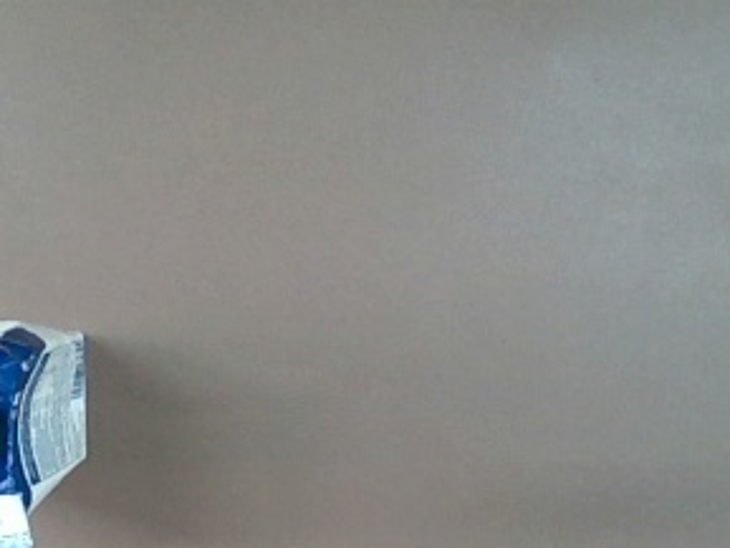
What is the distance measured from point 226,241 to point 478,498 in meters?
0.203

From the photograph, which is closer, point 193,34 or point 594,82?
point 193,34

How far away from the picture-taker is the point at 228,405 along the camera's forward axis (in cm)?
53.2

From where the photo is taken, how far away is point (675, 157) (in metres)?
0.578

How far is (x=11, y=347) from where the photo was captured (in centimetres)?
36.2

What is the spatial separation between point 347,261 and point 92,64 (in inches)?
6.74

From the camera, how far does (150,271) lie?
0.524 meters

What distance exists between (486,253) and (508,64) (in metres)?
0.101

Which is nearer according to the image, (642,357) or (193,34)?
(193,34)

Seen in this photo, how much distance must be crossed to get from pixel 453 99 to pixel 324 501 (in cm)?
22.9

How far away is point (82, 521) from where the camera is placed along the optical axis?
0.516m

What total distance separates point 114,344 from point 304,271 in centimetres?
11.1

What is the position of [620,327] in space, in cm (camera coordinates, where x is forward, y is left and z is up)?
(57.3, -13.9, -3.2)

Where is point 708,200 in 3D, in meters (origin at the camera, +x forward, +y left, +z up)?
(0.581, -0.185, 0.037)

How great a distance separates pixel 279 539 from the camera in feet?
1.761

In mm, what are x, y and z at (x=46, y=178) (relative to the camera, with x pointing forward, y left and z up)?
(513, 170, 52)

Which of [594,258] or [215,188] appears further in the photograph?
[594,258]

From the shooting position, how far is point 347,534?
21.42 inches

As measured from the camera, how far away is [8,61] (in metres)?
0.510

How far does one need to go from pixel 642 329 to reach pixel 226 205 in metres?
0.242

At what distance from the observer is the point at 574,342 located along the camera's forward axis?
568 mm
